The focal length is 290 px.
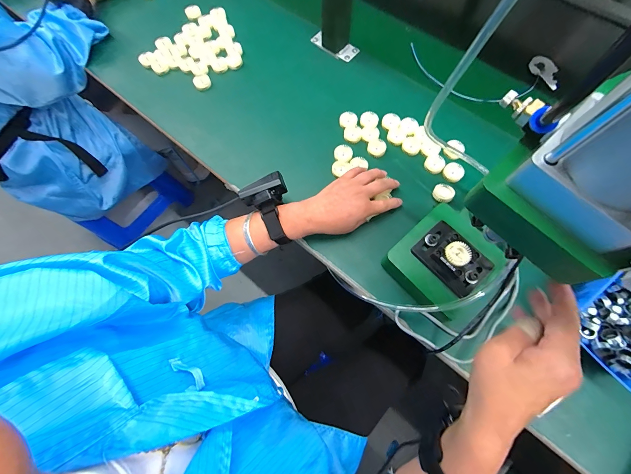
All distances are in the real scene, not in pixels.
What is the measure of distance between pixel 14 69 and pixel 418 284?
2.674 ft

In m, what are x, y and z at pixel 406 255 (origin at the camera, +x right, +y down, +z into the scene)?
(0.130, 0.027, 0.410)

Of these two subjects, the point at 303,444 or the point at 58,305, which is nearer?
the point at 58,305

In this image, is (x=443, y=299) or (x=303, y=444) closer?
(x=303, y=444)

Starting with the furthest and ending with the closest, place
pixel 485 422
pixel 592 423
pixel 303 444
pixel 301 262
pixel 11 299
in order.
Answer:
pixel 301 262, pixel 592 423, pixel 303 444, pixel 485 422, pixel 11 299

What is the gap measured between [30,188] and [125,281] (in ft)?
2.795

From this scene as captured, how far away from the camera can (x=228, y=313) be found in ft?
2.028

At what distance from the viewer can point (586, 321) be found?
36.6 cm

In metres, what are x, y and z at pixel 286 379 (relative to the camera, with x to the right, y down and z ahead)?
(-0.060, 0.295, 0.592)

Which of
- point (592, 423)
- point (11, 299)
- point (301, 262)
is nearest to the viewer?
point (11, 299)

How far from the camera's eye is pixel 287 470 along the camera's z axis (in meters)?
0.274

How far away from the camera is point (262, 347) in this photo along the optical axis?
54.8cm

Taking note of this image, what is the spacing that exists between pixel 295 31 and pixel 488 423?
733 millimetres

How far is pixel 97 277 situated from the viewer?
238 millimetres

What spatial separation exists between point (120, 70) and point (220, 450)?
0.711 meters

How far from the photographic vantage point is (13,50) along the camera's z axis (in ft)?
1.710

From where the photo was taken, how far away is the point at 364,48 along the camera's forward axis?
600mm

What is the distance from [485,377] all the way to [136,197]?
1.438m

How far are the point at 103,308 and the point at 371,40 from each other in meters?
0.669

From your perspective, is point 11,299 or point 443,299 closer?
point 11,299

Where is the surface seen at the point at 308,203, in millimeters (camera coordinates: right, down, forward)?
(-10, -51, 434)

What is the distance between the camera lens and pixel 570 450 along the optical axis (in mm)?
368

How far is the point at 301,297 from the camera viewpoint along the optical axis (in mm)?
642
